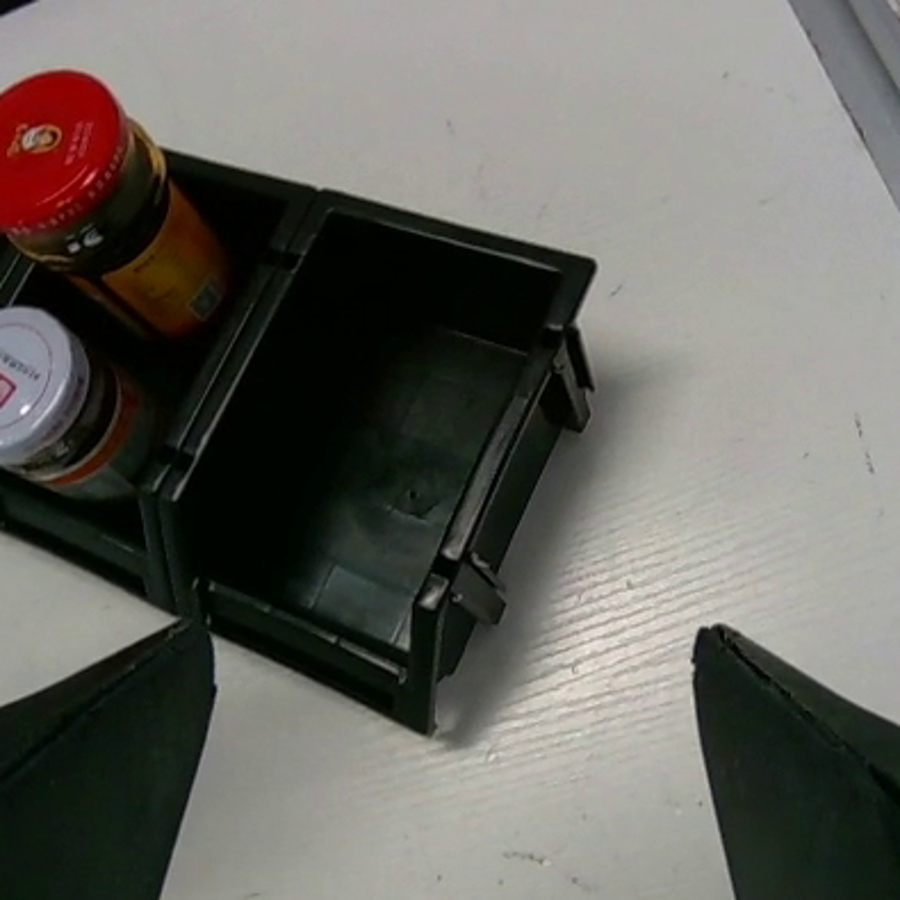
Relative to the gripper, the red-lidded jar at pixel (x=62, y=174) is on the left.
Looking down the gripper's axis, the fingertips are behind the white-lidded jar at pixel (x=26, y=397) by 171 mm.
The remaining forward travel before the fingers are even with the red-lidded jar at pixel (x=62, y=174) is 211 mm.
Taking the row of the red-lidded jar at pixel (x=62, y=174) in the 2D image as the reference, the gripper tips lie below it.
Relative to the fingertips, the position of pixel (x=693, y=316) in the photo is higher.
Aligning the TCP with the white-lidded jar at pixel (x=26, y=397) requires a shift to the left.
